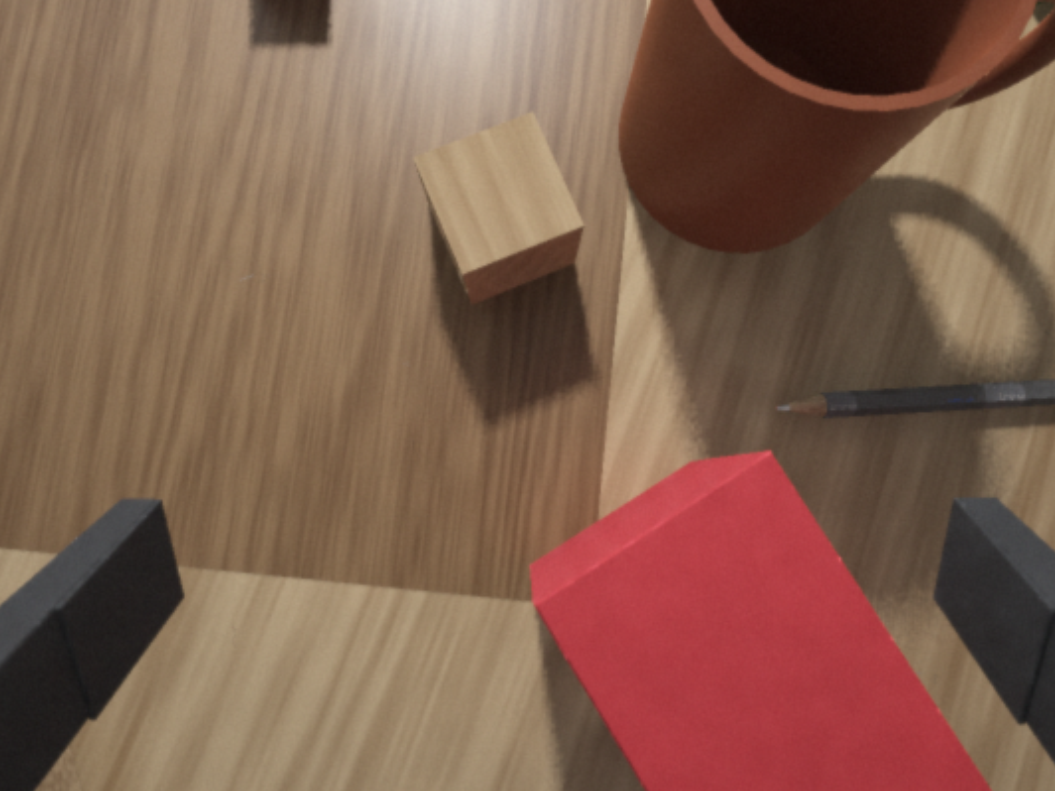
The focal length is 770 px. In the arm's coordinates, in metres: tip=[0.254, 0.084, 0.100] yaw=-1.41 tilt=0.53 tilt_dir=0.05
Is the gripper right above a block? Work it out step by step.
Block: at (752, 671)
Going straight down, the gripper lands at: (537, 515)
Error right in the picture: about 0.039 m
Error up in the picture: about -0.027 m
Picture right, in the arm's axes = (cos(yaw), sin(yaw)) = (cos(-1.41), sin(-1.41)) = (0.160, -0.987)
Picture up, in the arm's axes = (-sin(yaw), cos(yaw)) = (0.987, 0.160)
Move = error right * picture right + error up * picture up = 0.039 * (0.160, -0.987) + (-0.027) * (0.987, 0.160) = (-0.020, -0.043) m
Goal = tip + move = (0.254, 0.084) + (-0.020, -0.043) = (0.234, 0.041) m
Distance to move = sqrt((-0.020)^2 + (-0.043)^2) = 0.047 m
Lined up (within 0.02 m)? 0.047 >= 0.02, so no
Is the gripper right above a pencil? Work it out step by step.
Pencil: at (950, 397)
Going straight down, the gripper lands at: (537, 515)
Error right in the picture: about 0.122 m
Error up in the picture: about 0.034 m
Picture right, in the arm's axes = (cos(yaw), sin(yaw)) = (cos(-1.41), sin(-1.41)) = (0.160, -0.987)
Picture up, in the arm's axes = (-sin(yaw), cos(yaw)) = (0.987, 0.160)
Move = error right * picture right + error up * picture up = 0.122 * (0.160, -0.987) + 0.034 * (0.987, 0.160) = (0.053, -0.115) m
Goal = tip + move = (0.254, 0.084) + (0.053, -0.115) = (0.307, -0.031) m
Distance to move = sqrt(0.053^2 + (-0.115)^2) = 0.127 m
Lined up (within 0.02 m)? 0.127 >= 0.02, so no
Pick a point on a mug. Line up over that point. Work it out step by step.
Mug: at (833, 28)
Going straight down, the gripper lands at: (537, 515)
Error right in the picture: about 0.086 m
Error up in the picture: about 0.141 m
Picture right, in the arm's axes = (cos(yaw), sin(yaw)) = (cos(-1.41), sin(-1.41)) = (0.160, -0.987)
Picture up, in the arm's axes = (-sin(yaw), cos(yaw)) = (0.987, 0.160)
Move = error right * picture right + error up * picture up = 0.086 * (0.160, -0.987) + 0.141 * (0.987, 0.160) = (0.153, -0.062) m
Goal = tip + move = (0.254, 0.084) + (0.153, -0.062) = (0.407, 0.022) m
Distance to move = sqrt(0.153^2 + (-0.062)^2) = 0.165 m
Lined up already (within 0.02 m)? 0.165 >= 0.02, so no
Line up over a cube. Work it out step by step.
Cube: at (500, 207)
Going straight down, the gripper lands at: (537, 515)
Error right in the picture: about -0.010 m
Error up in the picture: about 0.081 m
Picture right, in the arm's axes = (cos(yaw), sin(yaw)) = (cos(-1.41), sin(-1.41)) = (0.160, -0.987)
Picture up, in the arm's axes = (-sin(yaw), cos(yaw)) = (0.987, 0.160)
Move = error right * picture right + error up * picture up = -0.010 * (0.160, -0.987) + 0.081 * (0.987, 0.160) = (0.078, 0.023) m
Goal = tip + move = (0.254, 0.084) + (0.078, 0.023) = (0.332, 0.107) m
Distance to move = sqrt(0.078^2 + 0.023^2) = 0.081 m
Lined up already (within 0.02 m)? 0.081 >= 0.02, so no
